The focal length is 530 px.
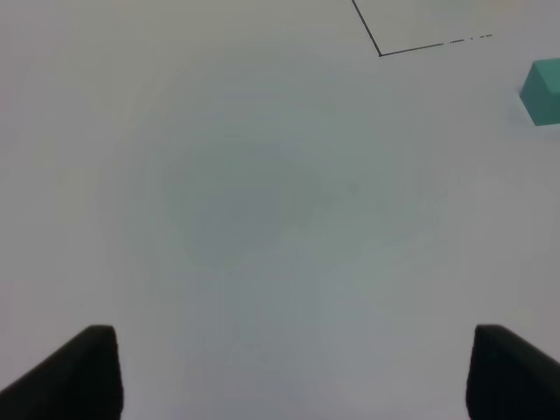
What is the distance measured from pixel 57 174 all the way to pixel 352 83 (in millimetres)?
278

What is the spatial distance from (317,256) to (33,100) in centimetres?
30.7

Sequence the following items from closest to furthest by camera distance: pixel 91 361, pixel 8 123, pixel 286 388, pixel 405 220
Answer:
pixel 91 361 → pixel 286 388 → pixel 405 220 → pixel 8 123

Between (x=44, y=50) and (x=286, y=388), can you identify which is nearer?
(x=286, y=388)

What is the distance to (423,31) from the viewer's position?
0.55m

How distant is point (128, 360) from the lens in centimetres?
35.6

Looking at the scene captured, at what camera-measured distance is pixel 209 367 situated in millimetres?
353

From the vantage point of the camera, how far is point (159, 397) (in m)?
0.34

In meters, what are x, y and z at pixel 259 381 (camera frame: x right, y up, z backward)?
(-0.017, -0.110, -0.348)

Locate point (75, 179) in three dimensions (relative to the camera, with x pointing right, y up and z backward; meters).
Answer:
(-0.174, 0.028, -0.444)

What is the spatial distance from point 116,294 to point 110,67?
0.25m

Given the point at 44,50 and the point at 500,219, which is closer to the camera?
the point at 500,219

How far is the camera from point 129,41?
544 millimetres

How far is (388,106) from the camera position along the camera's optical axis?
0.49 m

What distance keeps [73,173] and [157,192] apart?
75mm

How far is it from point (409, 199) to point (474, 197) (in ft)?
0.17

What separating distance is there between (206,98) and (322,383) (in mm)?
284

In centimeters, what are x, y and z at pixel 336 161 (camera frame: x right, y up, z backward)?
(4.4, 4.5, -45.5)

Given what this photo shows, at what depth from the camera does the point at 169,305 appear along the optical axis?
379 mm

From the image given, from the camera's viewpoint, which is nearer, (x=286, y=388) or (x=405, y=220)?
(x=286, y=388)

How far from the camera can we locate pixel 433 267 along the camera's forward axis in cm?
39.7

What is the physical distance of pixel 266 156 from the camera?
458 millimetres

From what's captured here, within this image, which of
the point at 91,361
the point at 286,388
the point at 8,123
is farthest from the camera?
the point at 8,123
